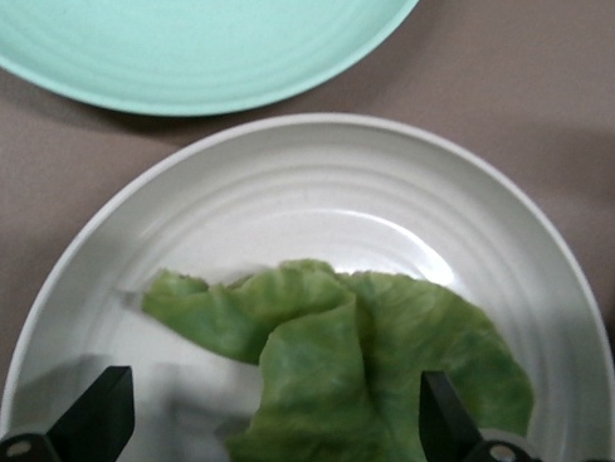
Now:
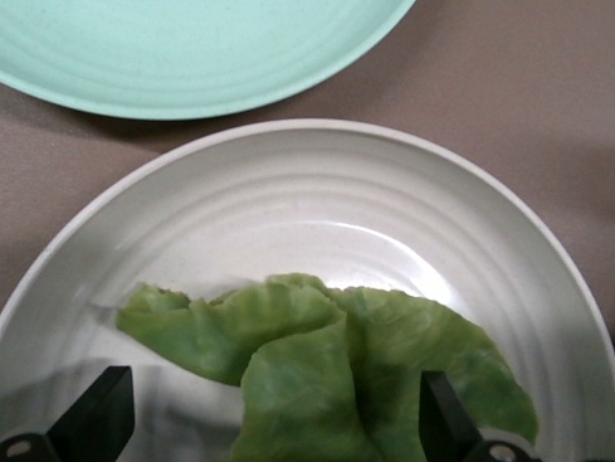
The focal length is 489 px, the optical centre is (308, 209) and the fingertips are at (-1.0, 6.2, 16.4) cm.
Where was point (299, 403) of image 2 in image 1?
[313, 378]
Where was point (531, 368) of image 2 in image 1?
[528, 348]
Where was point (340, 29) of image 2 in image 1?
[347, 27]
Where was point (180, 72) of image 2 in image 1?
[196, 69]
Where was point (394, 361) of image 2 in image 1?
[400, 340]
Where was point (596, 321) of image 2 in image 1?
[590, 304]
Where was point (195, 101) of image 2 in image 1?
[211, 97]
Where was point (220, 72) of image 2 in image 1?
[234, 69]
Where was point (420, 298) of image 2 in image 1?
[424, 282]
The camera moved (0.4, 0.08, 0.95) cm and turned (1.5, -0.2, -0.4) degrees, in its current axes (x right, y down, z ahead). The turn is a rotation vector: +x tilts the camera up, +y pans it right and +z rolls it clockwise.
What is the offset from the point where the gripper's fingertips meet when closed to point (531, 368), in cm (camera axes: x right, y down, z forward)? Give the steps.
In image 1: (528, 348)
Lens distortion: small
Corrected for the turn = (528, 348) rotated by (-1.5, 0.2, 0.4) degrees = (531, 364)
Shift in y = 364 - 368 = -4 px, too small to triangulate
Depth by eye ≈ 16.7 cm
Right of the camera = (x - centre x) × depth / focal length = (531 - 308) × 16.7 / 489 = 7.6 cm
Down from the camera = (y - centre y) × depth / focal length = (368 - 209) × 16.7 / 489 = 5.4 cm
From the fingertips = (right, down, depth) - fingertips = (7.6, 5.4, 16.7) - (-1.0, 6.2, 16.4) = (8.6, -0.8, 0.3) cm
Between the fingers? no
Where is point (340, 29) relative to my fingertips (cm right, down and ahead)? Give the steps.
In image 1: (347, 27)
Lens distortion: small
Corrected for the turn = (347, 27) rotated by (-1.5, 0.2, 0.4) degrees = (350, 42)
Shift in y = 42 - 29 = 13 px
Pixels from centre = 42 - 209 = -167 px
Depth = (focal length × move down - pixels from centre × move ahead) / shift = (489 × 0.08 - (-167) × 0.95) / 13 = (39.12 - (-158.65)) / 13 = 197.77 / 13 = 15.2 cm
Right of the camera = (x - centre x) × depth / focal length = (340 - 308) × 15.2 / 489 = 1.0 cm
Down from the camera = (y - centre y) × depth / focal length = (29 - 209) × 15.2 / 489 = -5.6 cm
From the fingertips = (right, down, depth) - fingertips = (1.0, -5.6, 15.2) - (-1.0, 6.2, 16.4) = (2.0, -11.8, -1.2) cm
Between the fingers? no
